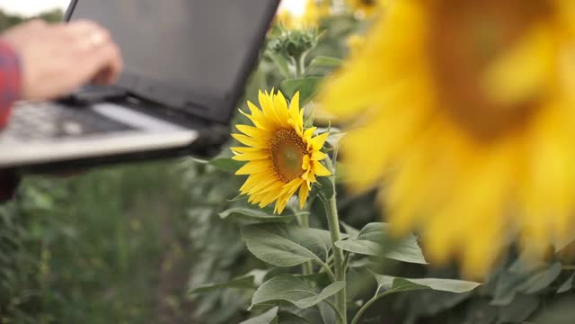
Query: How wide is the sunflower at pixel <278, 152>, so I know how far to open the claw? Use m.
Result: 0.15 m
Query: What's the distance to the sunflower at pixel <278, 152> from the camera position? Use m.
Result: 1.48 m
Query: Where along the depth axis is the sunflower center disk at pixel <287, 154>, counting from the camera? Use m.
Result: 1.47 m
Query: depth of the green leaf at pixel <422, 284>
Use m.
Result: 1.48 m
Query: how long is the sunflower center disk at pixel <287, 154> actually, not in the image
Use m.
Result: 0.06 m
